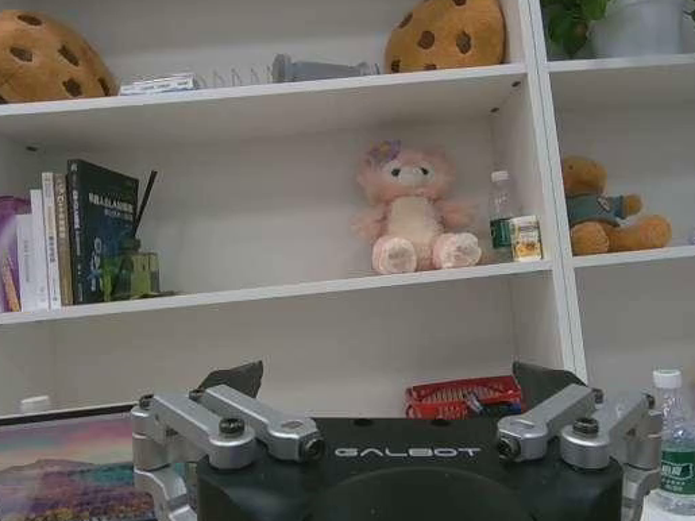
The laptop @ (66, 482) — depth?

Its depth is about 29.2 in.

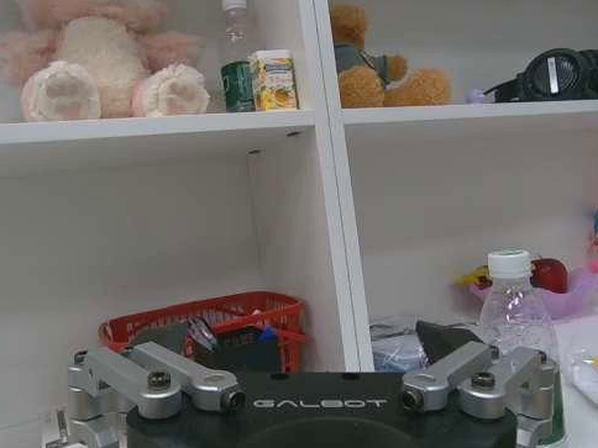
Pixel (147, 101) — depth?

Its depth is about 19.9 in.

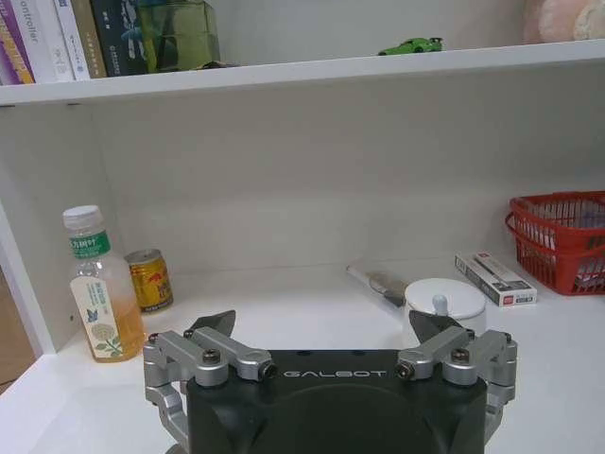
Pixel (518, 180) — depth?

Its depth is about 26.4 in.

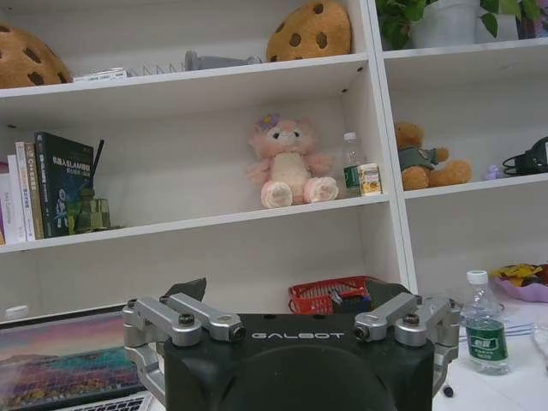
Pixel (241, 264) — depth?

Its depth is about 39.6 in.

